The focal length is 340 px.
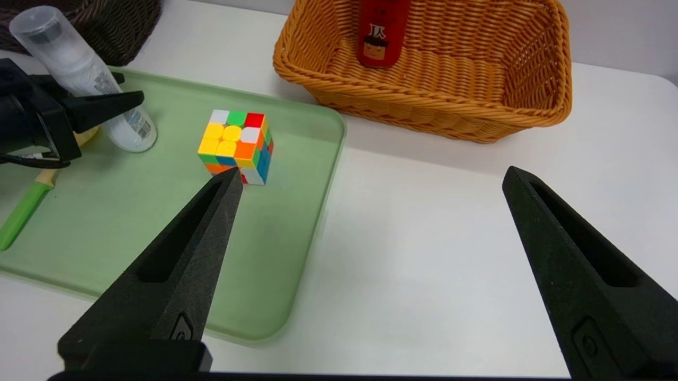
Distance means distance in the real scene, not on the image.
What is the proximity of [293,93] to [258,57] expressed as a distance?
8.5cm

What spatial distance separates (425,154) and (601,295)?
33.8cm

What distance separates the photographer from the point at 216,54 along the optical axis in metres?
0.474

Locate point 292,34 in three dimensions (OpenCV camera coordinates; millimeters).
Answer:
(-53, -170, 366)

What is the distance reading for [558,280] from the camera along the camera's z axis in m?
0.086

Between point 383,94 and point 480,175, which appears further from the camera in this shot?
point 480,175

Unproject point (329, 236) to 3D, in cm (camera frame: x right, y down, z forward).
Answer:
(-1.2, 4.5, 35.3)

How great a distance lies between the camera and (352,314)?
0.318 m

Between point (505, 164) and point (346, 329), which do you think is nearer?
point (346, 329)

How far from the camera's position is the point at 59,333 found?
310 millimetres

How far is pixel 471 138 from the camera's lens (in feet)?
1.304

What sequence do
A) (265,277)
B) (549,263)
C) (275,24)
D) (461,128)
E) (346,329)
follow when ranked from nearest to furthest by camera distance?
(549,263)
(346,329)
(265,277)
(461,128)
(275,24)

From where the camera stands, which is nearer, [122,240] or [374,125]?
[122,240]

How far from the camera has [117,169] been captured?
0.387 metres

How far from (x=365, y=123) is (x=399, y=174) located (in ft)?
0.266

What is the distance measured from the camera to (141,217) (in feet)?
1.183

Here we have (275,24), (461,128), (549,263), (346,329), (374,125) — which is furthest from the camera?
(275,24)

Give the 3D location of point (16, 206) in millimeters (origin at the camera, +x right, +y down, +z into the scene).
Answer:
(-349, 15, 365)

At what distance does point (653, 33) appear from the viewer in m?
0.414

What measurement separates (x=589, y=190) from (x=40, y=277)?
57.7cm

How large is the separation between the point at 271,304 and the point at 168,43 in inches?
15.74

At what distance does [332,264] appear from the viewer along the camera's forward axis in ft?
1.113

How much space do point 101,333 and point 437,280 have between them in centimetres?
30.9
